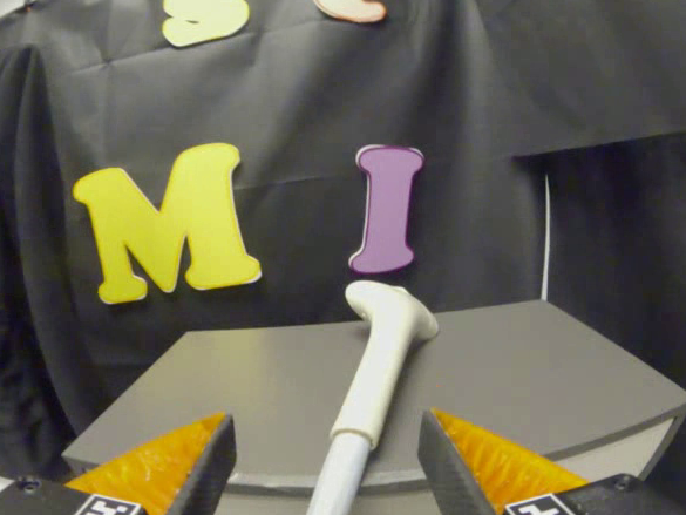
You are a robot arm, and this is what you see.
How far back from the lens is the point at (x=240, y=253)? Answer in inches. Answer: Approximately 27.9in
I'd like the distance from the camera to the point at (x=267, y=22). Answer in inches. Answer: Approximately 24.9in
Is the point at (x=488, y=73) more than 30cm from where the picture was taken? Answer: Yes
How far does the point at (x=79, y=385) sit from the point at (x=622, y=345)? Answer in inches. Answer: Approximately 30.9in
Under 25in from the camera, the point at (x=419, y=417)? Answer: Yes
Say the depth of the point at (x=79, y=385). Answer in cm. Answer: Approximately 28.2cm
